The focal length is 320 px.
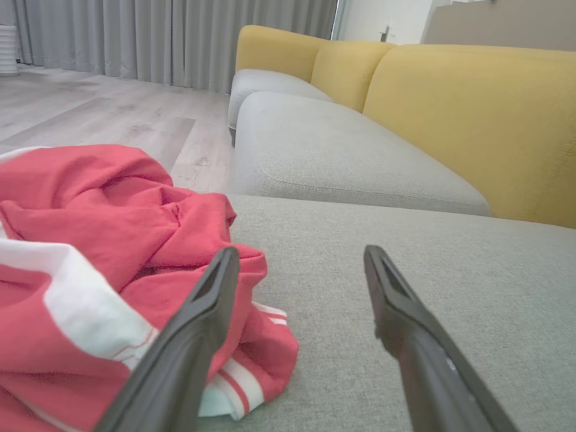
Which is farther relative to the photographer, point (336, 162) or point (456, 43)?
point (456, 43)

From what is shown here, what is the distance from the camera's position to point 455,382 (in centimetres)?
5.9

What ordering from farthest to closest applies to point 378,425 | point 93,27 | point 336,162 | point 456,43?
point 93,27 → point 456,43 → point 336,162 → point 378,425

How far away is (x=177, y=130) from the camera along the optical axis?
1.896 metres

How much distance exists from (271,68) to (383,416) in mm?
2747

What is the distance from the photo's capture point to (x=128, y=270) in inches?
6.27

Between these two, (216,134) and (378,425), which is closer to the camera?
(378,425)

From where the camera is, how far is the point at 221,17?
3.077 metres

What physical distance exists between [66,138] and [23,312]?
1.692 meters

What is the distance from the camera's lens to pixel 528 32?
1.059 m

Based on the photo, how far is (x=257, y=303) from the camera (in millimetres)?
217

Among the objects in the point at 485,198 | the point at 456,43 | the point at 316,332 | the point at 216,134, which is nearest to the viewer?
the point at 316,332

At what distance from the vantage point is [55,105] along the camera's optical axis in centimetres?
193.7

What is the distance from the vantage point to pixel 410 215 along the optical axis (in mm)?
437

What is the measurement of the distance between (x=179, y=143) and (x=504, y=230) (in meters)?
1.566

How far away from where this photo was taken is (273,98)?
4.213 ft

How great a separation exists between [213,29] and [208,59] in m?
0.264

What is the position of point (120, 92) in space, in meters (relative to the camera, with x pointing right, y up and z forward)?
(-1.295, 0.951, 2.531)

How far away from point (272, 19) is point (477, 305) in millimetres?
3502

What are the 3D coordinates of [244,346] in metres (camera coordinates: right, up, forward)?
(-0.024, -0.073, 0.176)

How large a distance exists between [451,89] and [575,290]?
0.811m

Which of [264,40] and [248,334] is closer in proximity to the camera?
[248,334]

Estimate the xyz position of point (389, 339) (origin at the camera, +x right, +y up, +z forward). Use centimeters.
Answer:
(2.7, -3.2, 8.1)
